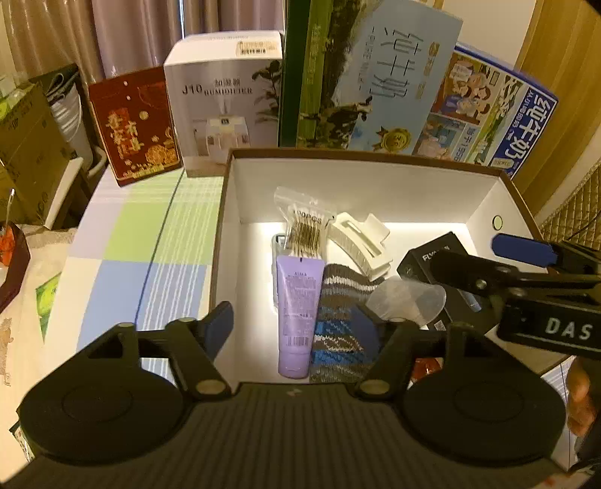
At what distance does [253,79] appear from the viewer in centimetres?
27.2

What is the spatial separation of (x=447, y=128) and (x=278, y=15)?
0.92 meters

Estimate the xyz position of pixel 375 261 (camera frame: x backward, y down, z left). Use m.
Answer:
(-0.284, 0.023, -0.086)

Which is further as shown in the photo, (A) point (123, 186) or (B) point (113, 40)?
(B) point (113, 40)

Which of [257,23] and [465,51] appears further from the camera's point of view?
[257,23]

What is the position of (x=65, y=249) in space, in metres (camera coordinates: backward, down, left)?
(-0.578, 0.029, 0.620)

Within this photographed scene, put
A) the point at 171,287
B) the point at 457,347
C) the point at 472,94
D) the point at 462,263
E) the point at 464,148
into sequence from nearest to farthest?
the point at 457,347
the point at 462,263
the point at 171,287
the point at 472,94
the point at 464,148

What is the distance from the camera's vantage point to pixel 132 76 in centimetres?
24.9

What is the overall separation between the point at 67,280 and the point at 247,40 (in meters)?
0.37

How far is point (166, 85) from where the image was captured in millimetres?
260

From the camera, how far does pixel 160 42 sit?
87.8cm

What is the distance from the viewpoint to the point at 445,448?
0.120 feet

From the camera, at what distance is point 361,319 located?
122 millimetres

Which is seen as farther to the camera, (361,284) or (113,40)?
(113,40)

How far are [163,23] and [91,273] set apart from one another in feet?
3.64

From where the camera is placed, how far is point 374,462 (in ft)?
0.12

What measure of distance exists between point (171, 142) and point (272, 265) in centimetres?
22.7

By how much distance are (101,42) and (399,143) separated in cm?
127.8

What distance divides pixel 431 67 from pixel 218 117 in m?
0.27

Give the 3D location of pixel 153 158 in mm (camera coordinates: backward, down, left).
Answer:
(-354, -115, 200)

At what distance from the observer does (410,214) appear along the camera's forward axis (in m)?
0.35

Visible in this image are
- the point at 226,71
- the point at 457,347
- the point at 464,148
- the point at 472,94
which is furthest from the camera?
the point at 464,148

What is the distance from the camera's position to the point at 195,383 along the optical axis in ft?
0.20
